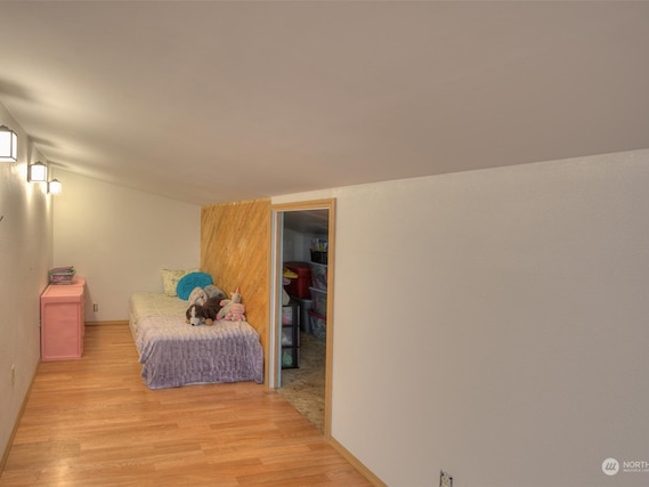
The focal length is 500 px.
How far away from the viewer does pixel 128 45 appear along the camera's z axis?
5.69ft

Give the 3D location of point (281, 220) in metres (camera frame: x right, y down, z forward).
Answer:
(-0.43, -0.22, 4.94)

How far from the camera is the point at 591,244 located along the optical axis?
1718mm

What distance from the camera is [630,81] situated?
4.01ft

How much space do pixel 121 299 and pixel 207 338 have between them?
338 cm

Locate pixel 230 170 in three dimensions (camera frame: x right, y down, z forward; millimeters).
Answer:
(-717, -560, 3857)

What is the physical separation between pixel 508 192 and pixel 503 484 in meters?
1.20

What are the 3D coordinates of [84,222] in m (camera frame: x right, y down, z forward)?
(-3.59, -0.31, 7.53)

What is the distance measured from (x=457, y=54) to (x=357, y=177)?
1.79m

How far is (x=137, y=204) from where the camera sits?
7.82 metres

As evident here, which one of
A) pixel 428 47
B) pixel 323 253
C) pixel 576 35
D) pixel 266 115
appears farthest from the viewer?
pixel 323 253

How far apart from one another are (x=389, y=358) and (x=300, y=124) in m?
1.48

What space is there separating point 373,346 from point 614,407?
1.62 metres

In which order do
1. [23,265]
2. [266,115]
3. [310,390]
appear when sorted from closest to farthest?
[266,115] < [23,265] < [310,390]

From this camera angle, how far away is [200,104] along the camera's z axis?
7.45 feet

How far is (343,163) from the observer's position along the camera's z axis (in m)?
2.77

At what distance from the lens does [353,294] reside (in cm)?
341

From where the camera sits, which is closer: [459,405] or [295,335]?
[459,405]

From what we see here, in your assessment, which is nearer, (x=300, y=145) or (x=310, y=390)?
(x=300, y=145)

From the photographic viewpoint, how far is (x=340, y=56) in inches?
58.0

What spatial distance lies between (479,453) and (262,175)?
2.36 m

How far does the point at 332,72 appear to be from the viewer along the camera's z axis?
63.0 inches

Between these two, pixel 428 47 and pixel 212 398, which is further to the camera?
pixel 212 398
